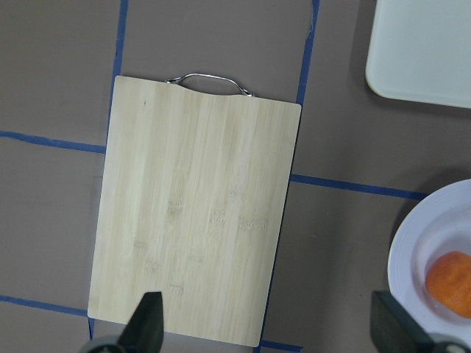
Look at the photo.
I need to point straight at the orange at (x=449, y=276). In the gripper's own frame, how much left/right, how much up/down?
right by 9.7 inches and down by 3.7 inches
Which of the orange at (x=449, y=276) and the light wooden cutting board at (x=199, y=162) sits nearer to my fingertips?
the light wooden cutting board
